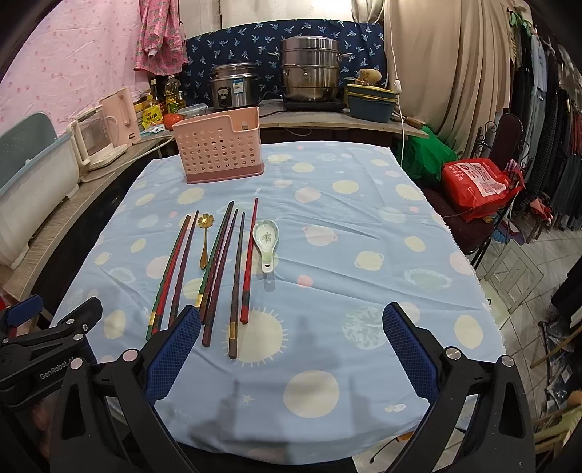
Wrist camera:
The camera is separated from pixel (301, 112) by 34 inches.
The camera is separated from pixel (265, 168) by 20 inches.
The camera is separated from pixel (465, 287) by 10 inches.
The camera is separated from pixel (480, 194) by 28 inches.
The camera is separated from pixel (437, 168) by 34 inches.
